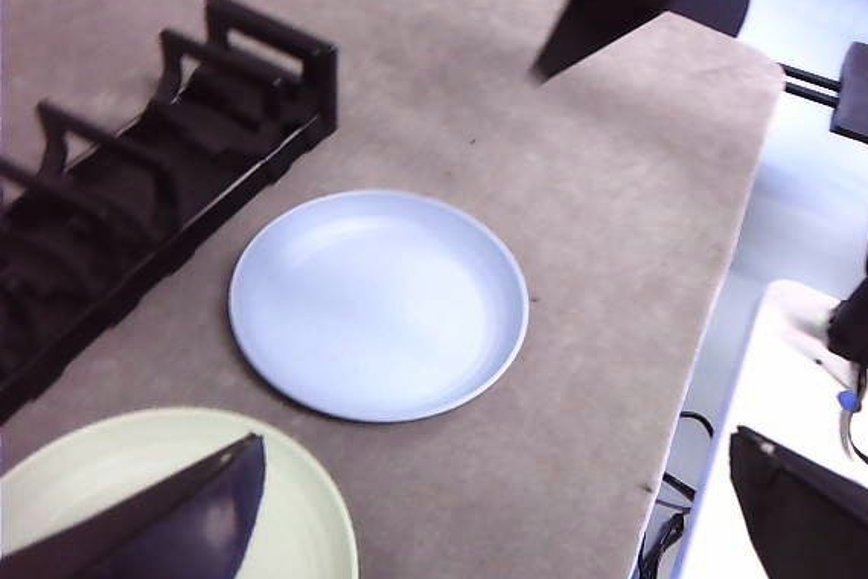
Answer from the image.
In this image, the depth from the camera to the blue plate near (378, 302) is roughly 49.6 cm.
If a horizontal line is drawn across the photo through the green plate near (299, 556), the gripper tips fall above it.
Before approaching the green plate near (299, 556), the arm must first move 10.8 cm to the left and 18.2 cm down.
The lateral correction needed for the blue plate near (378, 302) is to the left.
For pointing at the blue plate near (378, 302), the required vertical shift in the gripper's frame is down.
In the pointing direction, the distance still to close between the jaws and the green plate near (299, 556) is 19.0 cm.
